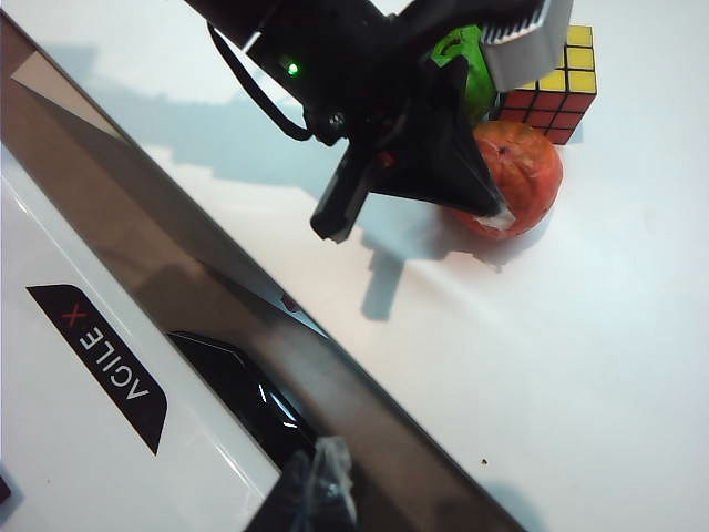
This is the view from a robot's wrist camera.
- How far past the fingertips, in the pointing direction, is the cube at pixel column 552, row 104? In cm, please.
- 28 cm
- How far do I need to slide sideways to line up with the cube at pixel column 552, row 104? In cm, please.
- 13 cm to the right
